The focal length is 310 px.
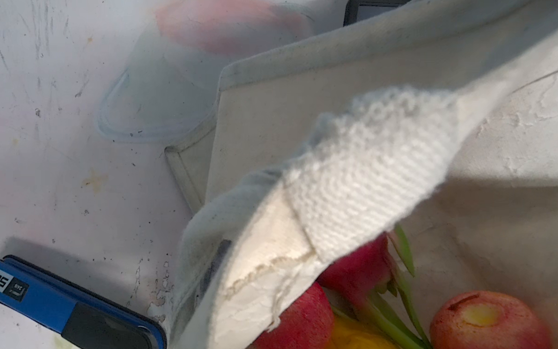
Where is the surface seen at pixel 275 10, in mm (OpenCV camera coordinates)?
(-10, -167, 389)

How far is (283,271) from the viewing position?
8.5 cm

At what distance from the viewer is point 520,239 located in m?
0.257

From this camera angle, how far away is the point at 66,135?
0.873 ft

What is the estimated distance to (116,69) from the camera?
0.305 m

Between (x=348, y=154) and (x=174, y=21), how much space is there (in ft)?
1.083

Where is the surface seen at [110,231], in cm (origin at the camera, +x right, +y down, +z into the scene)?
(-15.0, 4.6, 25.0)

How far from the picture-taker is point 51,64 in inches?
11.22

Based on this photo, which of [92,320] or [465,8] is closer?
[465,8]

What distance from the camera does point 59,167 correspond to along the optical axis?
0.836 ft

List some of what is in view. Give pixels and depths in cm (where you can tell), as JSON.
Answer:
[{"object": "bag", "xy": [489, 135]}, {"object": "blue stapler", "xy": [71, 314], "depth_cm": 17.7}, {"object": "black calculator", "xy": [379, 5]}]

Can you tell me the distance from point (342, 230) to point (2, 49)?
0.370 m

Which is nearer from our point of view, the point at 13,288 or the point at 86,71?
the point at 13,288

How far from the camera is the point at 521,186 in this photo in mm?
259

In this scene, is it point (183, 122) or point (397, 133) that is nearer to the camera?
point (397, 133)

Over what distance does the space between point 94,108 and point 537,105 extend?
327 millimetres

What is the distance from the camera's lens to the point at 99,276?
23.2cm

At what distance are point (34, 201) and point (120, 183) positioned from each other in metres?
0.079
